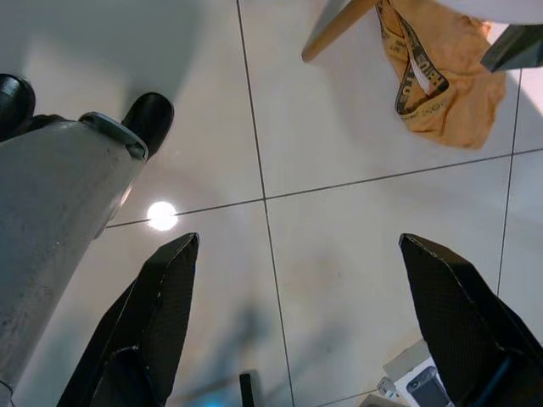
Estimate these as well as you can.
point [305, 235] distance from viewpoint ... 687 millimetres
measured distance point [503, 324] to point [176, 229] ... 608 millimetres
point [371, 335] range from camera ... 802 millimetres
